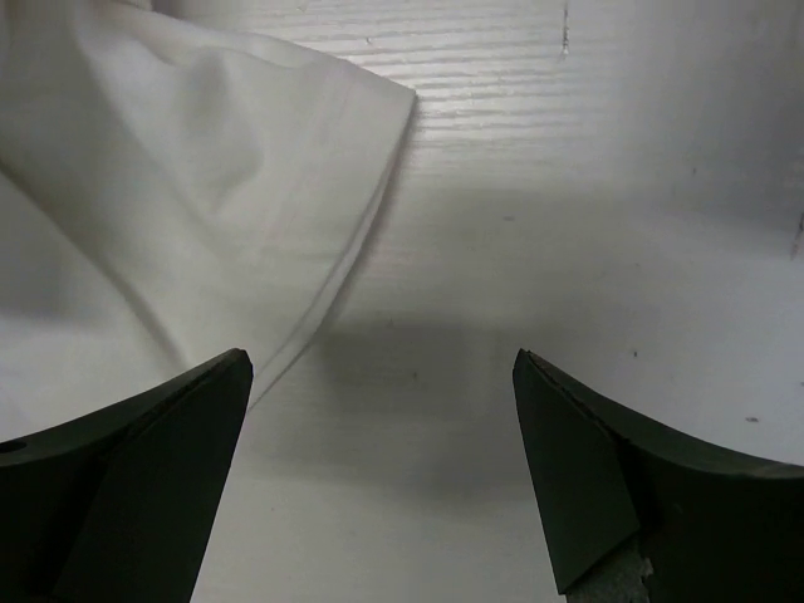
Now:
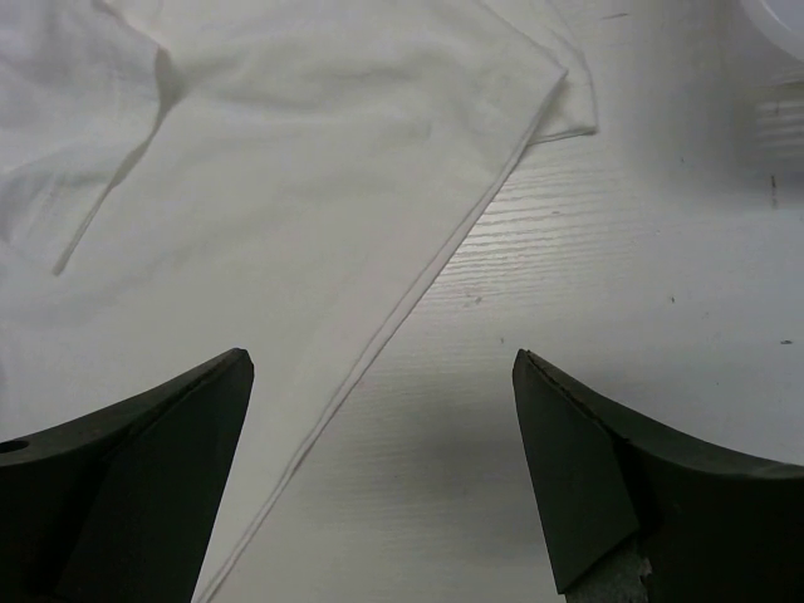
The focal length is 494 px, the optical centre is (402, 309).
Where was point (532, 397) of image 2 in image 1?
on the gripper
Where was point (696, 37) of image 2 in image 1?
out of view
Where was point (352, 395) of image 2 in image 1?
hidden
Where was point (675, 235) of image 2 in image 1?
[659, 275]
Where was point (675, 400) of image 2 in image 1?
hidden
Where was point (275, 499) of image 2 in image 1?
hidden
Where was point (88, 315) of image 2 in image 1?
out of view
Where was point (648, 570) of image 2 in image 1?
on the gripper
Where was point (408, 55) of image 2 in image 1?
out of view
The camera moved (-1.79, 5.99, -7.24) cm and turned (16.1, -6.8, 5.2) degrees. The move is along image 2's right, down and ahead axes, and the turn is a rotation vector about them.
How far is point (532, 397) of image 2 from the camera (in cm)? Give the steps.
Same point in image 1: it moves with the camera, so can't triangulate
Depth: about 13.0 cm
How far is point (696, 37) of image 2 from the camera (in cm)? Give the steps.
Same point in image 1: out of view, so can't triangulate
Depth: about 22.7 cm
